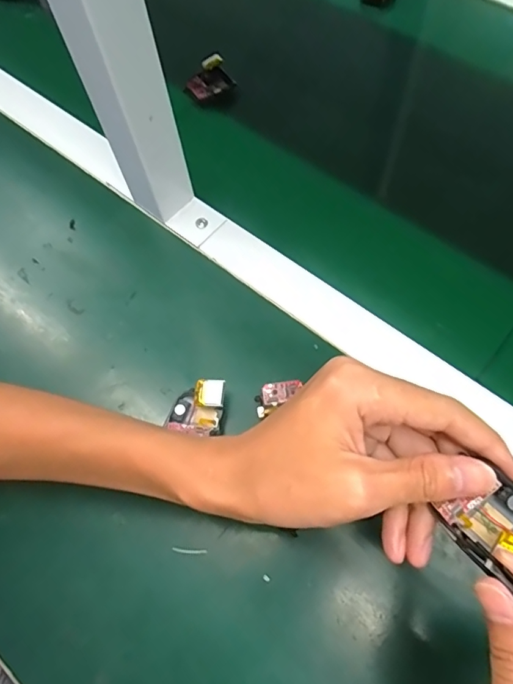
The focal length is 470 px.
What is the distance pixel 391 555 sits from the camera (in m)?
0.236

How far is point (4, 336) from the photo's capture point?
0.384m

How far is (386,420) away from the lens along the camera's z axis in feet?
0.714

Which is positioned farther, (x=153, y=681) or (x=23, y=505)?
(x=23, y=505)

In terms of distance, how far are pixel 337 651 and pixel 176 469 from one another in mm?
158

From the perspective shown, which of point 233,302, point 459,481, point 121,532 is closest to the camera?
point 459,481

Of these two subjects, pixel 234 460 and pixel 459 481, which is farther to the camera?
pixel 234 460

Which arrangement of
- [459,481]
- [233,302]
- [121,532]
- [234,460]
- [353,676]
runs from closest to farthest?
1. [459,481]
2. [234,460]
3. [353,676]
4. [121,532]
5. [233,302]

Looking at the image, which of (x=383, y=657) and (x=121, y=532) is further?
(x=121, y=532)

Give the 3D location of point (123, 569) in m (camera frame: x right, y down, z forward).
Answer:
(-0.088, 0.151, 0.314)

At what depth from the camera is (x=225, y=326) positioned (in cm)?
37.9

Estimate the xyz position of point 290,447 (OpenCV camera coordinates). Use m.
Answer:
(0.016, 0.049, 0.221)

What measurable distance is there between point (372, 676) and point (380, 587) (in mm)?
47

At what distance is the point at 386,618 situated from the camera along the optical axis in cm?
29.0

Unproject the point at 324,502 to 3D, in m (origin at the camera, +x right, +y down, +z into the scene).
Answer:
(0.030, 0.070, 0.207)

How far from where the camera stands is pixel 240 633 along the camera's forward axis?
295 mm

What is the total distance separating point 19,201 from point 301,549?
392 millimetres

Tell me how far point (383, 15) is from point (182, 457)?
57.1cm

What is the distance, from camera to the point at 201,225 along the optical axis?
16.36 inches

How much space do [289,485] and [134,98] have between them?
266 mm

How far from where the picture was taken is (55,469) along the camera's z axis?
0.277 meters

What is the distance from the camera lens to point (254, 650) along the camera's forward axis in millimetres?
291

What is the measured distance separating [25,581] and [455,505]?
27.4 centimetres
